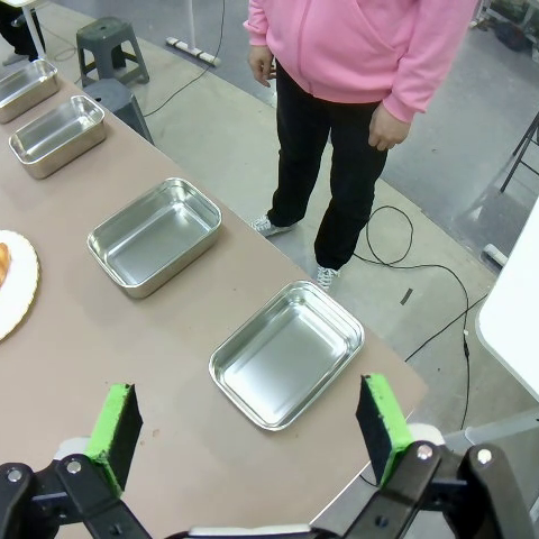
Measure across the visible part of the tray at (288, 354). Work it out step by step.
Real size ≈ 18.9 cm
Edges: (235, 405), (337, 303)
Apparent size = √((337 − 235)² + (405 − 303)²) = 144 px
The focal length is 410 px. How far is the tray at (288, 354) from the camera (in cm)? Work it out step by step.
Distance = focal length × real size / apparent size = 410 × 18.9 / 144 = 53.8 cm
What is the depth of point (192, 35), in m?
2.522
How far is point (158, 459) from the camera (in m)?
0.482
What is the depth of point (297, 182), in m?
1.411
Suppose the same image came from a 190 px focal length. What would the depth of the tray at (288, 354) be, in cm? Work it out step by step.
Distance = focal length × real size / apparent size = 190 × 18.9 / 144 = 24.9 cm
